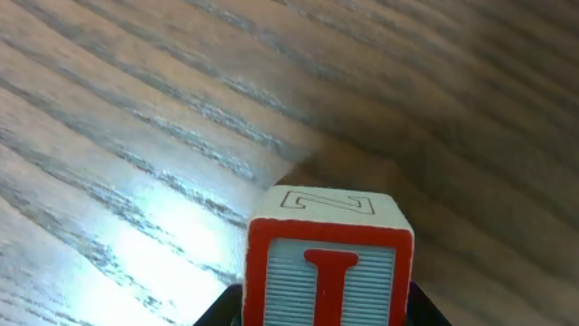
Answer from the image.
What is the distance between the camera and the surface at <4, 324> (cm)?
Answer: 11.9 centimeters, roughly.
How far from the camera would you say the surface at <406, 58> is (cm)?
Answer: 10.1 centimeters from the camera.
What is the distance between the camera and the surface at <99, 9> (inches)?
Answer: Approximately 4.2 inches.
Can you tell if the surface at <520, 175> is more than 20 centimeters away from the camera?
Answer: No.
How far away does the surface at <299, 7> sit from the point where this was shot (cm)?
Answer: The depth is 10.2 centimeters.
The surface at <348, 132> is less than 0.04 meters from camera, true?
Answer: No.
